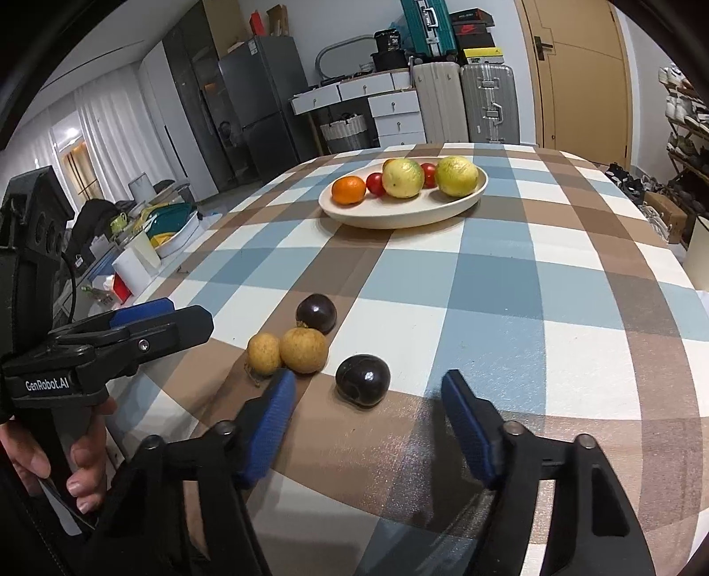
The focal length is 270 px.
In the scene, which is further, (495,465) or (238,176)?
(238,176)

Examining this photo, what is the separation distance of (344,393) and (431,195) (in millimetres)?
254

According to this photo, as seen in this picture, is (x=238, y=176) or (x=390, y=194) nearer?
(x=390, y=194)

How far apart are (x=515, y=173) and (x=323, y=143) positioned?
209.4 centimetres

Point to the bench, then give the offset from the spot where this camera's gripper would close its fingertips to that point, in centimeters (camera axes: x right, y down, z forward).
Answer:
(576, 284), offset (15.5, -5.3, 2.9)

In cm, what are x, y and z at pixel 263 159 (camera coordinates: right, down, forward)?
(-94.5, -134.5, 209.5)

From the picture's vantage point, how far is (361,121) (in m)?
1.715

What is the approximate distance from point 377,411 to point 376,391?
0.016m

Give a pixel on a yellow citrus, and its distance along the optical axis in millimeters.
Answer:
[402, 177], 269 millimeters

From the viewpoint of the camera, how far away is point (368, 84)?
140.9cm

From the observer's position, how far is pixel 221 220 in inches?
17.62

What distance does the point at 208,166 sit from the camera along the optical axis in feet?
7.994

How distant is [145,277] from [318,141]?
74.75 inches

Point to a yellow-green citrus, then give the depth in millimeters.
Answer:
(457, 175), 248 millimeters

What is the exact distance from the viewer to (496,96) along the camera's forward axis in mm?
1157

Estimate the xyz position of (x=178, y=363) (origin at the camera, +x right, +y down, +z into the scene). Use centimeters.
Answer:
(-16.4, 4.9, 19.1)

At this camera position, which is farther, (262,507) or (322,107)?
(322,107)

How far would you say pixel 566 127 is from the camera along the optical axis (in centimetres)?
138.2

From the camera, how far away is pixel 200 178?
102.20 inches

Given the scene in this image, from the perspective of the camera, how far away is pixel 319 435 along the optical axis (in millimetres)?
129

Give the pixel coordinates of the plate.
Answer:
(399, 219)
